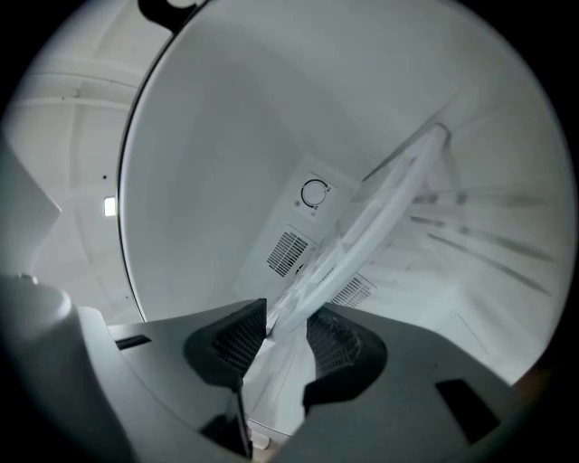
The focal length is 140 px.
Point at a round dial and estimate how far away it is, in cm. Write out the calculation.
Position in the image: (313, 193)
Edges: (304, 202), (324, 181)
Size in the image = √((324 − 304)² + (202 − 181)²) = 29 px
Physical size ≈ 4.4 cm
Distance from the camera = focal length × physical size ÷ size in the image = 140 × 4.4 ÷ 29 = 21.2 cm
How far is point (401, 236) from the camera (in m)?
0.174
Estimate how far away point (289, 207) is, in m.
0.222
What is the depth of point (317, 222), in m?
0.212
